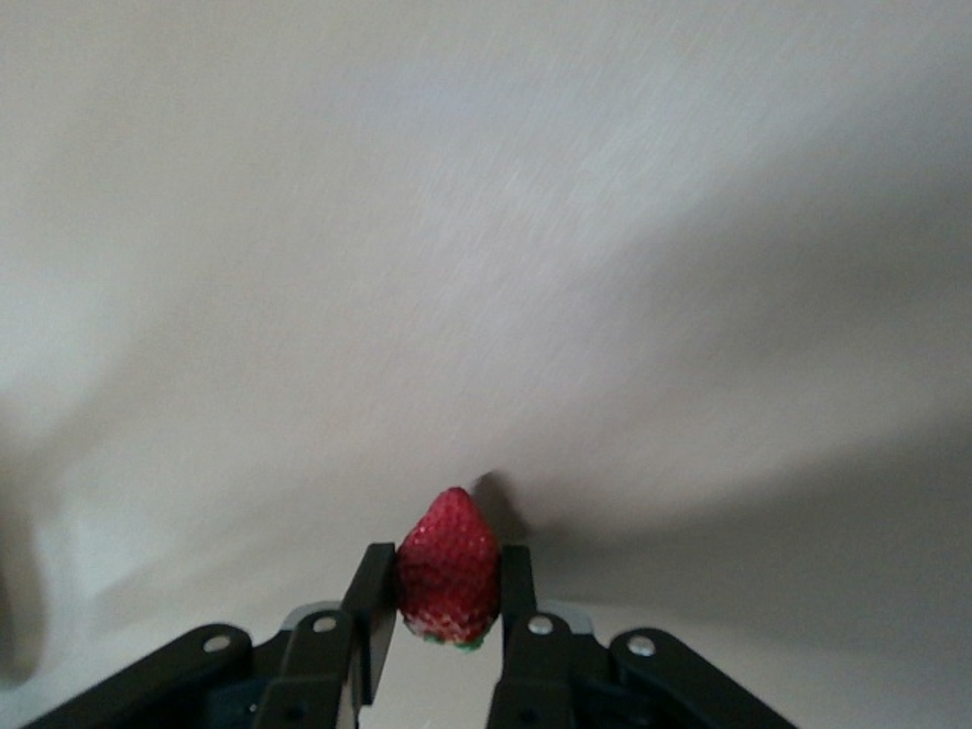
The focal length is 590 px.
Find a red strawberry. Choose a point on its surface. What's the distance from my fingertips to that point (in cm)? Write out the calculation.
Where the fingertips would meet: pixel (451, 580), depth: about 16.4 cm
Red strawberry: pixel (447, 562), depth: about 14.3 cm
Ahead = object depth - fingertip depth = 14.3 - 16.4 = -2.1 cm
Right of the fingertips: about 0.0 cm
Down from the fingertips: about -1.2 cm
Distance = sqrt(ahead^2 + right^2 + down^2) = sqrt((-2.1)^2 + 0.0^2 + (-1.2)^2) = 2.4 cm
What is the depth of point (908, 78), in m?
0.11
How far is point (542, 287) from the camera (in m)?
0.14
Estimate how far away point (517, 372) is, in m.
0.15
